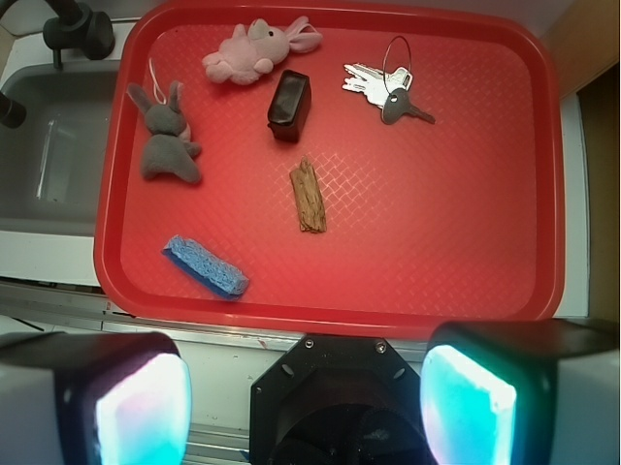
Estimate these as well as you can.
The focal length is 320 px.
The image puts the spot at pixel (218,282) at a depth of 30.5 cm.
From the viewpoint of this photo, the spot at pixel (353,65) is 33.9 cm away.
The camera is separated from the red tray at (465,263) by 31.8 cm.
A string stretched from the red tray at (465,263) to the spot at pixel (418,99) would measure 17.8 cm.
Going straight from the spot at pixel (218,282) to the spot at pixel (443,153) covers 26.2 cm.
